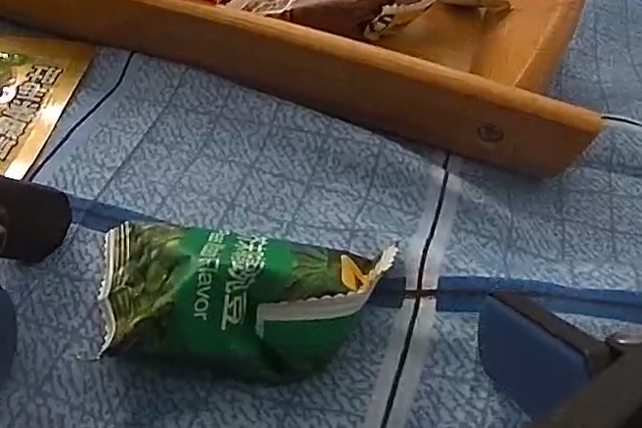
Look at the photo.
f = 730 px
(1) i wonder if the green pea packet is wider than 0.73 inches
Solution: yes
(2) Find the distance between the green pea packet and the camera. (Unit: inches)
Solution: 5.7
